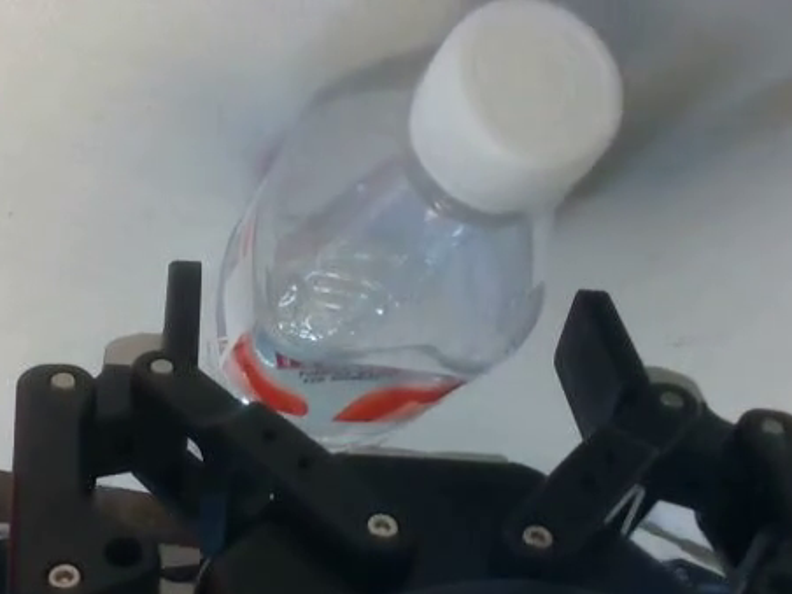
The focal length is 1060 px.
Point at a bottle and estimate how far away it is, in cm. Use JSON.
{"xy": [379, 286], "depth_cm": 21.3}
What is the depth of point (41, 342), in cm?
42.6
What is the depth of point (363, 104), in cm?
21.7
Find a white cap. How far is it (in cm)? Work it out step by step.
Position in the image: (519, 95)
Edge pixels: (439, 50), (592, 165)
Apparent size = sqrt((592 - 439)**2 + (165 - 50)**2) = 191 px
Real size ~ 3.1 cm
Distance from the camera = focal length * real size / apparent size = 1060 * 3.1 / 191 = 17.2 cm
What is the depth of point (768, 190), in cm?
26.6
